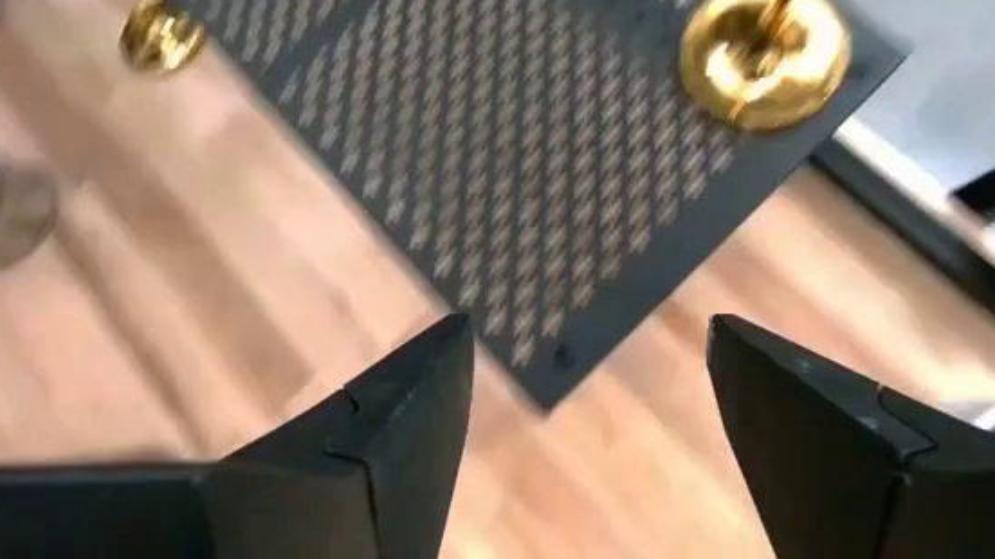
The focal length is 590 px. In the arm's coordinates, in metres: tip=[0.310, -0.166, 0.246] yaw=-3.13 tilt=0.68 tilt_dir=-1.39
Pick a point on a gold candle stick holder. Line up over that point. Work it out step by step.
Gold candle stick holder: at (765, 45)
Spot straight below the gripper: (622, 397)
Error right in the picture: about 0.065 m
Error up in the picture: about 0.129 m
Picture right, in the arm's axes = (cos(yaw), sin(yaw)) = (cos(-3.13), sin(-3.13)) = (-1.000, -0.012)
Picture up, in the arm's axes = (-sin(yaw), cos(yaw)) = (0.012, -1.000)
Move = error right * picture right + error up * picture up = 0.065 * (-1.000, -0.012) + 0.129 * (0.012, -1.000) = (-0.063, -0.130) m
Goal = tip + move = (0.310, -0.166) + (-0.063, -0.130) = (0.247, -0.296) m
Length of the move = sqrt((-0.063)^2 + (-0.130)^2) = 0.144 m
Lined up before moving (within 0.02 m)? 0.144 >= 0.02, so no
